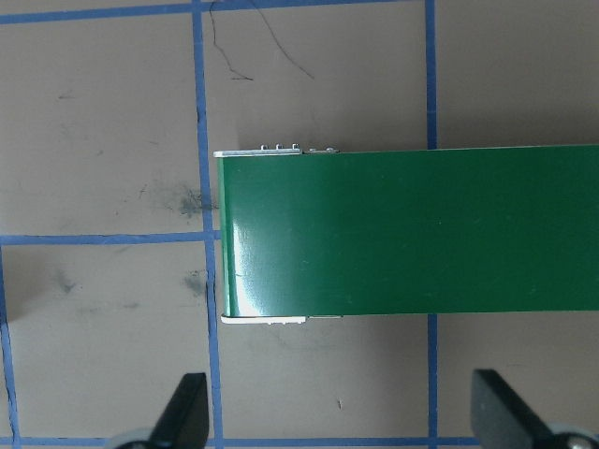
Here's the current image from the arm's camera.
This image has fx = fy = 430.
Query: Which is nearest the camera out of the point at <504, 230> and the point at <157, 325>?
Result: point at <504, 230>
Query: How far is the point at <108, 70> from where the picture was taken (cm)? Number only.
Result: 46.4
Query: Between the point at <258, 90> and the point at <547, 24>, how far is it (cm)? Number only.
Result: 30.4
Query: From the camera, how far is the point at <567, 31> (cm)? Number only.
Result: 44.1
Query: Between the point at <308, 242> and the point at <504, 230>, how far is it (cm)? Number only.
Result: 18.0
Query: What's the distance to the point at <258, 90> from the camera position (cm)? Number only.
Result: 46.0
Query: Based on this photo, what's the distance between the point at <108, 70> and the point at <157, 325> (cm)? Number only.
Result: 28.3
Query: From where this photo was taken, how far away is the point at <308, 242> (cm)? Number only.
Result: 40.3
